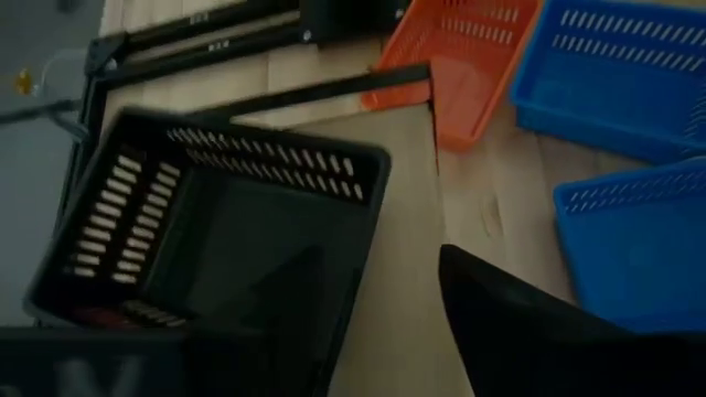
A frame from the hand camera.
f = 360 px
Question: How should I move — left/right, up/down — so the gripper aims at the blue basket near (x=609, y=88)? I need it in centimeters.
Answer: Right by 21.8 centimeters and up by 4.2 centimeters

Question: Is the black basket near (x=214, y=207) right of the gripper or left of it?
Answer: Left

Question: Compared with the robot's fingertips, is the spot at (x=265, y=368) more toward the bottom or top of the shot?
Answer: Bottom

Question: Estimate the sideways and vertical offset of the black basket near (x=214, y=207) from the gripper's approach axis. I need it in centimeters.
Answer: Left by 9.6 centimeters and down by 2.2 centimeters

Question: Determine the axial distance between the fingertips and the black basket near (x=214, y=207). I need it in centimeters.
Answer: About 10.4 centimeters

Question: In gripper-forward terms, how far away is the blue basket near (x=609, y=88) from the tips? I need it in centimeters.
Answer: About 23.8 centimeters

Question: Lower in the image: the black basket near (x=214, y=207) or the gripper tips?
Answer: The gripper tips

